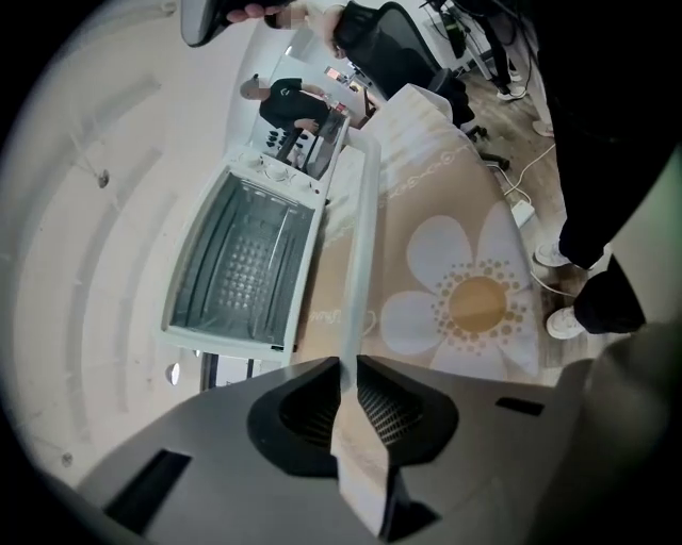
Operator: Compute the depth of the surface at x=312, y=278 in camera coordinates.
Robot: 32.7 cm.
Operator: Estimate, in the real 3D scene, the distance from the surface at x=273, y=162 to the surface at x=312, y=278.
Robot: 27.5 cm.
Operator: Can you tell how far the surface at x=273, y=162 is from the camera?
Robot: 29.7 cm.
Operator: Is the surface at x=203, y=250 in excess of 50 cm from the lens? Yes or no?
Robot: No.
Operator: What distance separates the surface at x=428, y=158 from the surface at x=203, y=250?
Robot: 40.8 cm.
Operator: hey which is further back, the surface at x=209, y=223 or the surface at x=435, y=153
Robot: The surface at x=209, y=223.
Operator: Depth of the surface at x=428, y=158 from the viewer?
Robot: 16.2 cm.
Operator: distance from camera to the surface at x=442, y=179?
Robot: 14.2 cm.
